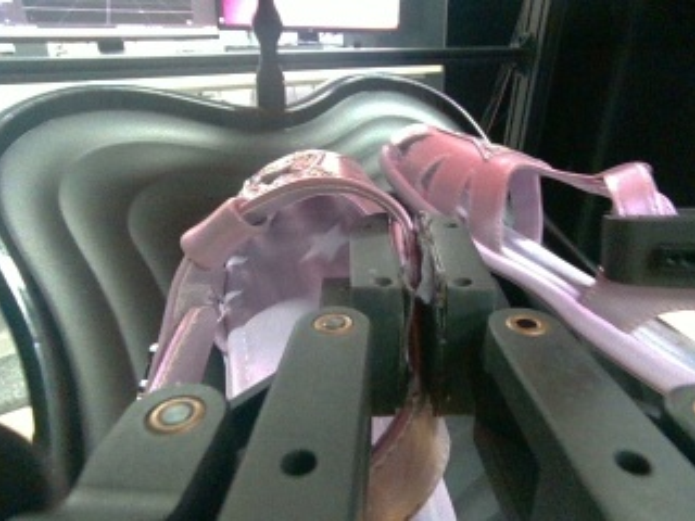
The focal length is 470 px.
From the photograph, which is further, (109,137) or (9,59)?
(9,59)

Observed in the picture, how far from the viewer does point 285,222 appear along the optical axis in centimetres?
13.6

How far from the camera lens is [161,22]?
1.402m

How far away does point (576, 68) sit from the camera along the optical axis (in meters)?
1.310

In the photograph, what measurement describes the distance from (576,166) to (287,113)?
136.9 cm

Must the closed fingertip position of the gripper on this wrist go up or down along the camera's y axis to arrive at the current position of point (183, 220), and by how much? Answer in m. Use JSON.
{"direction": "up", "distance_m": 0.025}

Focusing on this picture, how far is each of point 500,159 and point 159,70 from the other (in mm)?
845

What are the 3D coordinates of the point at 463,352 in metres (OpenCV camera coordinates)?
(0.021, 0.016, 0.082)

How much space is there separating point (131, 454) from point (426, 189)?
17.1 cm

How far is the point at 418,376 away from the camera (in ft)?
0.299

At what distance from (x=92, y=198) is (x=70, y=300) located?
0.053m

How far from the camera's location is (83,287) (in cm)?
18.2

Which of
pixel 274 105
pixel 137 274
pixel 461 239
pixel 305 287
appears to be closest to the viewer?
pixel 461 239

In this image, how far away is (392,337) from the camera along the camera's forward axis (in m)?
0.083

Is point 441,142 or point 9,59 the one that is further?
point 9,59

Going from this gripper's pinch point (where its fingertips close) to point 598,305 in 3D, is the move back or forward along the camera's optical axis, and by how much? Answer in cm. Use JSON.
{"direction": "forward", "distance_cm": 6.0}

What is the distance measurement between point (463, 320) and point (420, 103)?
0.263m

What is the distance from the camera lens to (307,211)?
0.137 meters

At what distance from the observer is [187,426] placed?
0.190 feet

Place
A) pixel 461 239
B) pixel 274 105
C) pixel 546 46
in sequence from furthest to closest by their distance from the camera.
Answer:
pixel 546 46, pixel 274 105, pixel 461 239

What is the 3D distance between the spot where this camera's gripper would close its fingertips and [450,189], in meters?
0.099

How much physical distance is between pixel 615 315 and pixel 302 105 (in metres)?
0.199

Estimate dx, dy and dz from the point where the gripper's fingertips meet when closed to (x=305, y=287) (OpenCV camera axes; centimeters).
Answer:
(-2.9, 0.1, 2.6)

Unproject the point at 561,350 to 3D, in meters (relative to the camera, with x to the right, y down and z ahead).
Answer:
(0.031, 0.013, 0.066)

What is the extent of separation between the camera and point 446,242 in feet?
0.325

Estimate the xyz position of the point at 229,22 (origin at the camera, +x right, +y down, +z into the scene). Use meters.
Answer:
(-0.367, -0.743, 1.478)

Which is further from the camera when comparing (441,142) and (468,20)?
(468,20)
